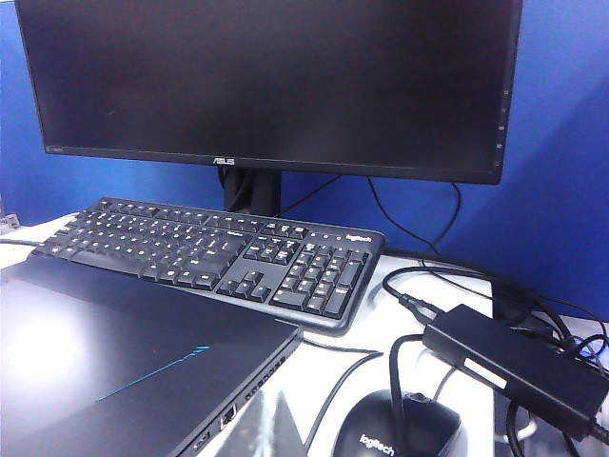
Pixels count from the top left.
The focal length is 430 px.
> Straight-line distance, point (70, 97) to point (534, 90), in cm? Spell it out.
Fifty-nine centimetres
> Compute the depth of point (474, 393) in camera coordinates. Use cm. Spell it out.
Thirty-three centimetres
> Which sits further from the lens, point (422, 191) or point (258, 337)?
Point (422, 191)
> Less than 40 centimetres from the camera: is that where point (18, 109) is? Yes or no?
No
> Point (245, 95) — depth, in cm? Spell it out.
Forty-eight centimetres
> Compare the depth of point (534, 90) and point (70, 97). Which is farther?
Point (70, 97)
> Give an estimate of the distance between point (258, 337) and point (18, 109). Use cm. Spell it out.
Seventy-seven centimetres
